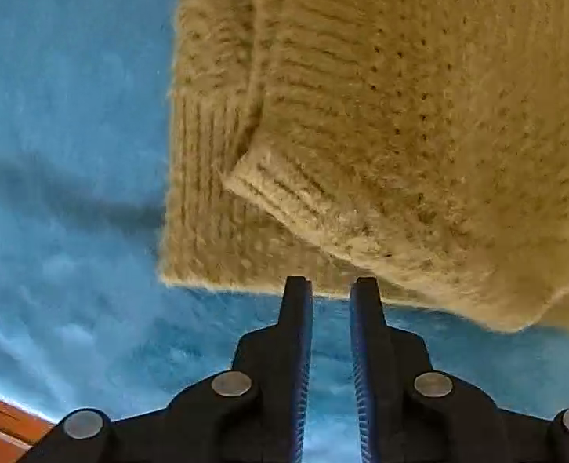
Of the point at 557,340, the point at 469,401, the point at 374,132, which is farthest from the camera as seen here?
the point at 557,340

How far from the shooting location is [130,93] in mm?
194

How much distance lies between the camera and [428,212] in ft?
0.59

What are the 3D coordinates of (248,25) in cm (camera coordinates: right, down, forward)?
(-1.5, -8.1, 17.9)

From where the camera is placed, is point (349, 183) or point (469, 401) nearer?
point (469, 401)

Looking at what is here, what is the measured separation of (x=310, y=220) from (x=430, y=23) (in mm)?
91

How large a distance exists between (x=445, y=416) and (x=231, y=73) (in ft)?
0.50

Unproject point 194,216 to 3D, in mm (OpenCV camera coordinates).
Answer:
(-36, -6, 191)

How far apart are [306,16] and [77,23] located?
0.10 metres

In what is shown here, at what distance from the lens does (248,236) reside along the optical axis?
0.634 feet

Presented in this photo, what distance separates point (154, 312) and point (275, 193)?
7.6 centimetres

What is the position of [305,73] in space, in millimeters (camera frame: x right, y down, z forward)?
(7, -57, 170)

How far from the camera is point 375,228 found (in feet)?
0.58

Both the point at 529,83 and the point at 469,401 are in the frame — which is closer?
the point at 469,401

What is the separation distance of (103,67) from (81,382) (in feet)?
0.46

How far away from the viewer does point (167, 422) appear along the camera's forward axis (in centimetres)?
7.4

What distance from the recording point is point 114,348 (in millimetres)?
198

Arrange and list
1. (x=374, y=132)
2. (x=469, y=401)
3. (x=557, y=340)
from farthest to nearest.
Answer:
(x=557, y=340), (x=374, y=132), (x=469, y=401)

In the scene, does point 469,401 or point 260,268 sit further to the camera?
point 260,268

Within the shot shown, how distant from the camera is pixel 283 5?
0.17 m

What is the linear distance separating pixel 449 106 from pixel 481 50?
3.0 cm

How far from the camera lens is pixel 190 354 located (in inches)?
7.95

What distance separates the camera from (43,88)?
18.5 cm
